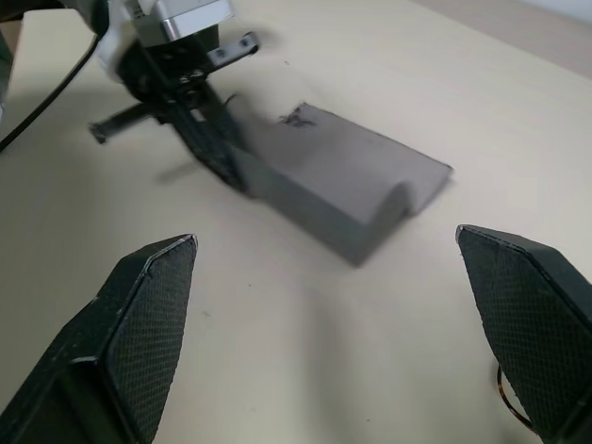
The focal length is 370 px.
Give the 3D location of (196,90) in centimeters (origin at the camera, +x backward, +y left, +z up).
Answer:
(-24.9, 6.7, 8.9)

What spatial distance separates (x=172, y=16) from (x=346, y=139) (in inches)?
5.16

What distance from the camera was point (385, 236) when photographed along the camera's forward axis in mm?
230

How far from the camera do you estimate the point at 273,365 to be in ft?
0.565

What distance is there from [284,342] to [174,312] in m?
0.108

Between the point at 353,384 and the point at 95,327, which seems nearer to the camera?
the point at 95,327

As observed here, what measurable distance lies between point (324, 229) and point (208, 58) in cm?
13.6

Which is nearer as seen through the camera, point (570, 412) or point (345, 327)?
point (570, 412)

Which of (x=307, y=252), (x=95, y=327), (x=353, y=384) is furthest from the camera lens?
(x=307, y=252)

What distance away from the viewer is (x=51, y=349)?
0.057 metres

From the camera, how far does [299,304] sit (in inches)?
7.75

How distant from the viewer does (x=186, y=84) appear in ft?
0.780

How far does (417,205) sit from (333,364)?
126mm

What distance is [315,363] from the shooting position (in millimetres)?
174

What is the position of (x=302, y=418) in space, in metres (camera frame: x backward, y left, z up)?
(-0.156, -0.003, -0.083)

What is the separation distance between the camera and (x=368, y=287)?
204mm

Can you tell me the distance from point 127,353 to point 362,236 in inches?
6.71

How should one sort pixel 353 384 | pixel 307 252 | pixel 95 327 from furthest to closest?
pixel 307 252 → pixel 353 384 → pixel 95 327

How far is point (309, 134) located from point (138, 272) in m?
0.213

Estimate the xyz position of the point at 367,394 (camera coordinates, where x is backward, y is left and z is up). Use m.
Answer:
(-0.164, -0.032, -0.076)

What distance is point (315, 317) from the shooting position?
0.192m

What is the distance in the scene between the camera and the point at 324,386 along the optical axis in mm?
166

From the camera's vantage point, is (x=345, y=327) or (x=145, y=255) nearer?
(x=145, y=255)
